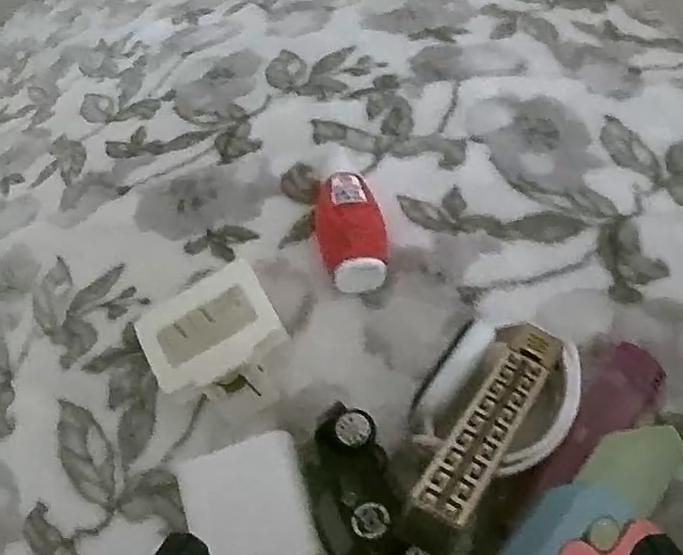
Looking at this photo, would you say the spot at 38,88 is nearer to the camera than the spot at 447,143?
no

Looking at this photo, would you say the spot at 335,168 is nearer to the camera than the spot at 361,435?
no

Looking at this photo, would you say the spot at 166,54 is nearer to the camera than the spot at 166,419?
no

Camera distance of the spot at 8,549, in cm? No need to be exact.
Roughly 20 cm.

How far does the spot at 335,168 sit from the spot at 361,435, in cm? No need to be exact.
Roughly 14 cm.

